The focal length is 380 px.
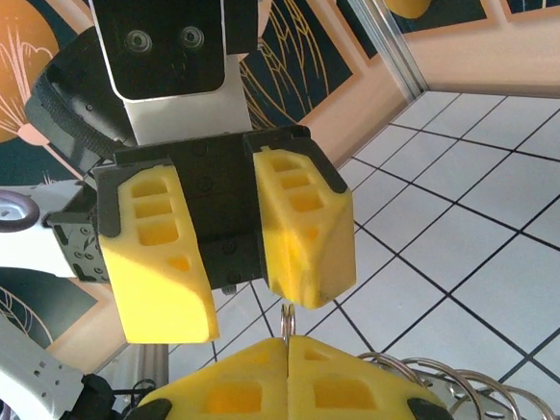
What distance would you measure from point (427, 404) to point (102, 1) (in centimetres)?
14.4

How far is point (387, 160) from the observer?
671mm

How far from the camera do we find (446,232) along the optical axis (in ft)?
1.516

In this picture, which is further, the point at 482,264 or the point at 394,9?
the point at 394,9

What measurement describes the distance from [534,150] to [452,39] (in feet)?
0.879

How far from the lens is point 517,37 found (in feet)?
1.716

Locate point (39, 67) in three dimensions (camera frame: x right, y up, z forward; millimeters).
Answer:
(-397, 235, 627)

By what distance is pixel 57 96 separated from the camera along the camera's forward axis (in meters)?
0.201

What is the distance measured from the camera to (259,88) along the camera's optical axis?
73.5 cm

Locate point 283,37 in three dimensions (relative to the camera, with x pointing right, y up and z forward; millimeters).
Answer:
(6, 325, 717)

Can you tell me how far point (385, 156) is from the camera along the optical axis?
2.245 ft

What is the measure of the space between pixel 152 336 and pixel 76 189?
22.0 cm

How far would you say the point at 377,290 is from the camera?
0.466m

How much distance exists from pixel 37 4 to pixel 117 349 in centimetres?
66.7

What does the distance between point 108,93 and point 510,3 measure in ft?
1.741

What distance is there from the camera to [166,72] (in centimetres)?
14.4

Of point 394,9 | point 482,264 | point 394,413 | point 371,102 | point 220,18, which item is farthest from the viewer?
point 371,102

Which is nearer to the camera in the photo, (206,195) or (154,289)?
(154,289)

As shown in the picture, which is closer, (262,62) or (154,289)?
(154,289)

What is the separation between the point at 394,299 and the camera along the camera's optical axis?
440 mm

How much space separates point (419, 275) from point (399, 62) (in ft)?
1.653

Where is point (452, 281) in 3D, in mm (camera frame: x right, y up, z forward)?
(187, -77, 408)

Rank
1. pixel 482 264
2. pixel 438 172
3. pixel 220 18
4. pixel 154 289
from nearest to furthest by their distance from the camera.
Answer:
pixel 154 289, pixel 220 18, pixel 482 264, pixel 438 172
